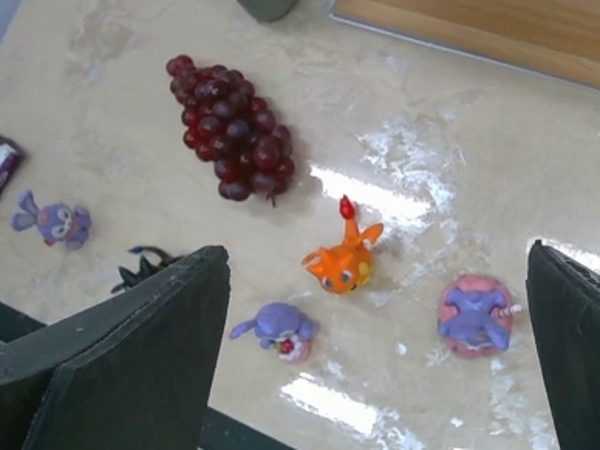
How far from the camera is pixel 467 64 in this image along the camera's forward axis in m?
0.521

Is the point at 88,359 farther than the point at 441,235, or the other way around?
the point at 441,235

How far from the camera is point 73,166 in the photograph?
675mm

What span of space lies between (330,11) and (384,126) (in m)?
0.129

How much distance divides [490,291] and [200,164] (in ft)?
1.013

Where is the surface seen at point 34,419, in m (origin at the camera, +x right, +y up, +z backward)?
(-0.029, -0.022, -0.073)

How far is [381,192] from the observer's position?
20.92 inches

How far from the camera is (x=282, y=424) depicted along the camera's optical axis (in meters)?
0.529

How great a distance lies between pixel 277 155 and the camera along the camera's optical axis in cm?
51.9

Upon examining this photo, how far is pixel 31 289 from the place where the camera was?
2.178ft

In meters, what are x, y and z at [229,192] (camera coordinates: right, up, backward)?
(-0.058, 0.028, -0.528)

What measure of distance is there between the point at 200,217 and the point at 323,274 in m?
0.175

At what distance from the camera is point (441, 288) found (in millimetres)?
495

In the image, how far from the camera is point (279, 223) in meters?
0.566

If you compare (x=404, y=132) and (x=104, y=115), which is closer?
(x=404, y=132)

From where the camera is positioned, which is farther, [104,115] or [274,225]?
[104,115]

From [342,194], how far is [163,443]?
0.443 meters
